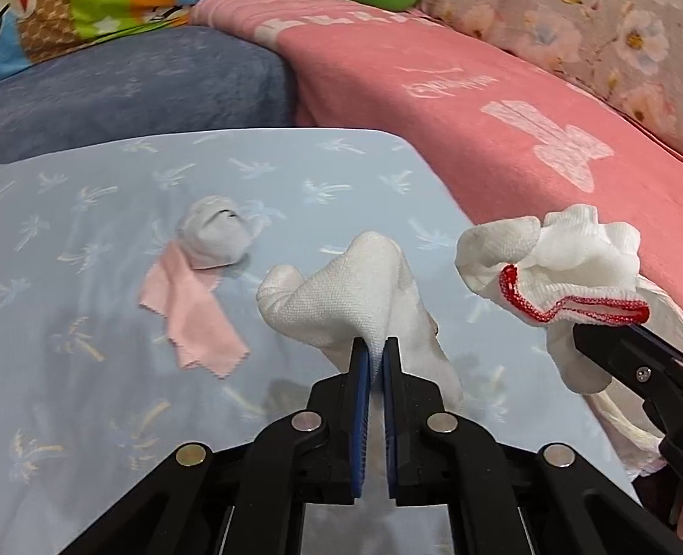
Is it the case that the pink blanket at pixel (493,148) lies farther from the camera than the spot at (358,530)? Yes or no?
Yes
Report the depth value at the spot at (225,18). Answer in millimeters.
About 725 millimeters.
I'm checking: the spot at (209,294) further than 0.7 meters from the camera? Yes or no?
No
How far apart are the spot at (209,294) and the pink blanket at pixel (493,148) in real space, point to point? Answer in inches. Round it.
About 16 inches apart.
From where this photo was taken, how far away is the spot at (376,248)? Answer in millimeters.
Its depth is about 119 millimeters.
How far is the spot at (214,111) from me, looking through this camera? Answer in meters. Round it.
It's roughly 0.62 meters from the lens.
